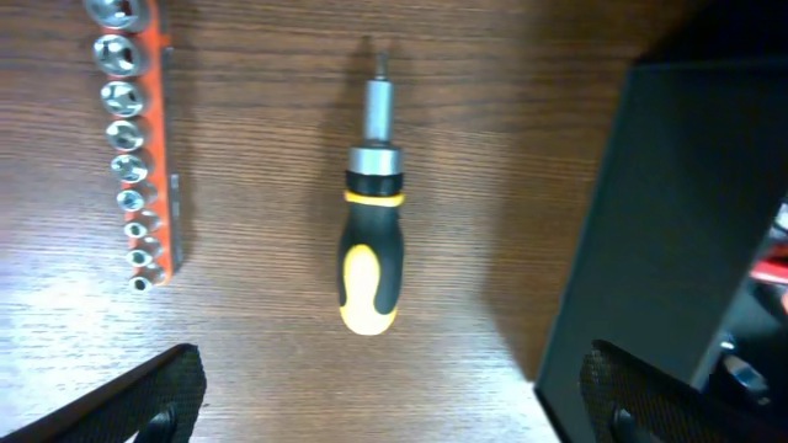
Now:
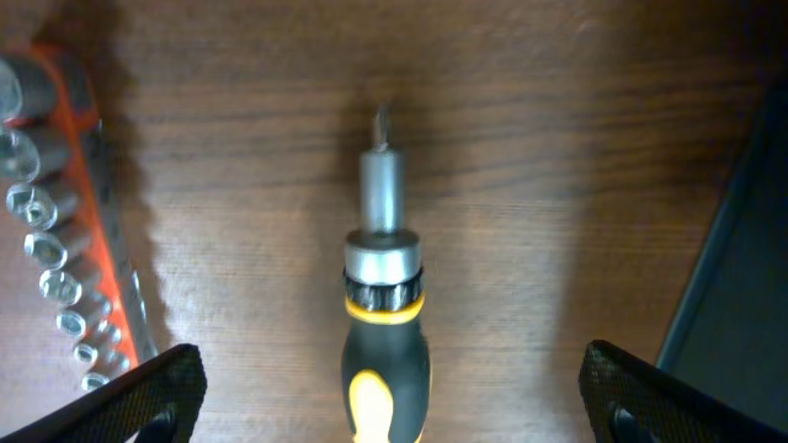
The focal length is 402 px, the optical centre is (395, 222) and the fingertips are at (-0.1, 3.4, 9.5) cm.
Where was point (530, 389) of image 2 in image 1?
[475, 292]
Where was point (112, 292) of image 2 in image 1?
[161, 183]
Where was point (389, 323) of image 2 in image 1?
[379, 205]
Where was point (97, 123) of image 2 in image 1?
[169, 46]
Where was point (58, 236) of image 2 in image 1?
[135, 126]
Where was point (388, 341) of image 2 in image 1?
[377, 222]
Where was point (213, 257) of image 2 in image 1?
[241, 165]
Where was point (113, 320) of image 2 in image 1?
[158, 208]
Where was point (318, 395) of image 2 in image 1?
[310, 293]
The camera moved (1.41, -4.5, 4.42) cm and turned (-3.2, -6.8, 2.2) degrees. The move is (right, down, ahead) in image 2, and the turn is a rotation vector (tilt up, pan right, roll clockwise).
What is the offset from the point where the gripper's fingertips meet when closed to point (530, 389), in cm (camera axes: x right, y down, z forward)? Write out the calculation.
Match in image 1: (475, 292)
Lens distortion: small
With the camera's turn undone = (475, 292) rotated by (3.2, 6.8, -2.2) degrees = (527, 267)
Parallax in y = 267 - 389 = -122 px
Pixels from centre = 267 - 222 = 45 px
Depth = (focal length * move down - pixels from centre * move ahead) / parallax = (402 * (-4.5) - 45 * 4.42) / (-122) = (-1809 - 198.9) / (-122) = -2007.9 / (-122) = 16.5 cm
Right of the camera = (x - centre x) * depth / focal length = (530 - 395) * 16.5 / 402 = 5.5 cm
Down from the camera = (y - centre y) * depth / focal length = (389 - 222) * 16.5 / 402 = 6.9 cm
From the fingertips = (right, down, depth) - fingertips = (5.5, 6.9, 16.5) - (-0.1, 3.4, 9.5) = (5.6, 3.5, 7.0) cm
If I closed now, would that point be between the fingertips? no
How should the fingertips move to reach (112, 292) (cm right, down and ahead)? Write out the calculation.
Match in image 1: (161, 183)
Lens distortion: small
With the camera's turn undone = (161, 183) rotated by (3.2, 6.8, -2.2) degrees = (218, 171)
Parallax in y = 171 - 292 = -121 px
Pixels from centre = 171 - 222 = -51 px
Depth = (focal length * move down - pixels from centre * move ahead) / parallax = (402 * (-4.5) - (-51) * 4.42) / (-121) = (-1809 - (-225.42)) / (-121) = -1583.58 / (-121) = 13.1 cm
Right of the camera: about -9.4 cm
Down from the camera: about 2.3 cm
From the fingertips = (right, down, depth) - fingertips = (-9.4, 2.3, 13.1) - (-0.1, 3.4, 9.5) = (-9.3, -1.1, 3.6) cm
If I closed now, would that point be between the fingertips? no
